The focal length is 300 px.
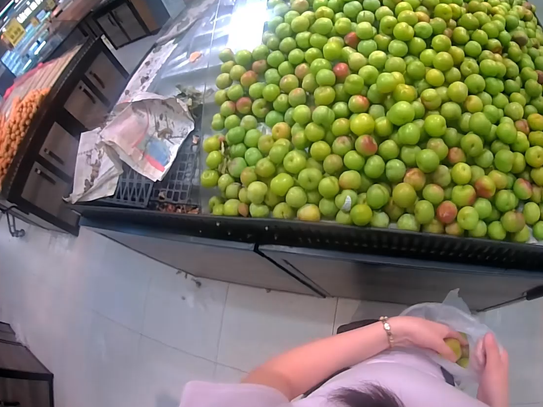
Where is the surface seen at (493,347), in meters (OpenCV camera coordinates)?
(0.280, 0.189, 0.283)

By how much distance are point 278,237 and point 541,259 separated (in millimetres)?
557

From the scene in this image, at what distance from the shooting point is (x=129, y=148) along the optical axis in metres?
0.74

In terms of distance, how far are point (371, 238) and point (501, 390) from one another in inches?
13.98

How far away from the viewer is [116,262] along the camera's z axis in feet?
5.83

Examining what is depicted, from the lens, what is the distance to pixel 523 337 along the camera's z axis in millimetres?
872

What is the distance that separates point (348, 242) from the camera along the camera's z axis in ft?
1.94

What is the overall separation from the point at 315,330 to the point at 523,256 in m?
1.05

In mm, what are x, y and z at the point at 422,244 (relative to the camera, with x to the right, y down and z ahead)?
(276, 73, 505)

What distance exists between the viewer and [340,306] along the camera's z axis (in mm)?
1290

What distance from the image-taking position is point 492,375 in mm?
260

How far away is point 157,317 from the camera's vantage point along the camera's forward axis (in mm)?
1514

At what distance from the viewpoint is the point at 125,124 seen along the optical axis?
771 millimetres

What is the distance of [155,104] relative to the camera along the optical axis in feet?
2.62

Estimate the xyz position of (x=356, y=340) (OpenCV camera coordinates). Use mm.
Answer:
(115, 196, 388)
